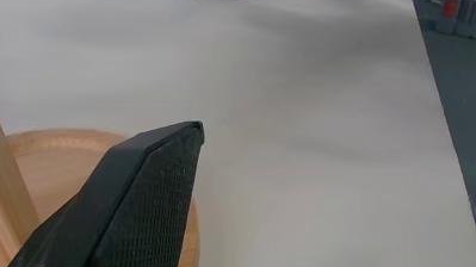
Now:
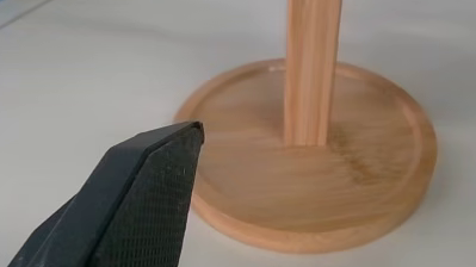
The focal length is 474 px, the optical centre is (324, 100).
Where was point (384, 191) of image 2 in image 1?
out of view
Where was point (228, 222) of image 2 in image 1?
out of view
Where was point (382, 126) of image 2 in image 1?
hidden
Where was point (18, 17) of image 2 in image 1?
out of view
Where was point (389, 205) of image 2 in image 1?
out of view
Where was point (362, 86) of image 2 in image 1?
hidden
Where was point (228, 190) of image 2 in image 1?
out of view
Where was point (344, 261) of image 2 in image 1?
out of view
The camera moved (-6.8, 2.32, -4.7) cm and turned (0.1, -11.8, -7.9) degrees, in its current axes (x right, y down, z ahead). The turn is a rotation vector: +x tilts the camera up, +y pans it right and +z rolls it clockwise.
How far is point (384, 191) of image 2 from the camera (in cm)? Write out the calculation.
In image 1: out of view, so can't triangulate
Depth by eye ≈ 20.3 cm
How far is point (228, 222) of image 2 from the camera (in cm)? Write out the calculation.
In image 1: out of view, so can't triangulate
Depth by eye ≈ 18.4 cm
